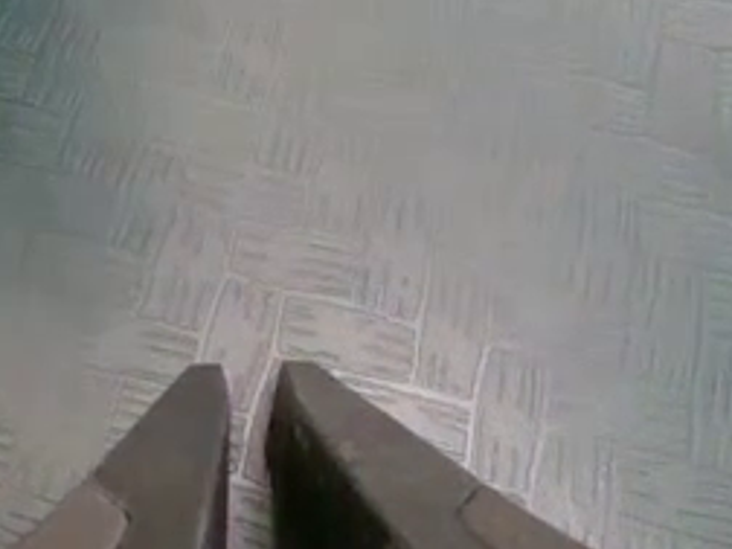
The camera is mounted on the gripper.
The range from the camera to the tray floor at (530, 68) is 5.0 in.
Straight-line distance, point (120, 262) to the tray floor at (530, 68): 2.3 in.
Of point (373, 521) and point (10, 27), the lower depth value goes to point (373, 521).
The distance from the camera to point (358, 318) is 4.3 in.
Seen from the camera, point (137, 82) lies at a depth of 4.6 in.
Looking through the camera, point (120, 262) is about 4.2 in away.
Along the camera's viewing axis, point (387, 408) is 4.1 in out.
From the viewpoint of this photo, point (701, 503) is 4.2 in away.
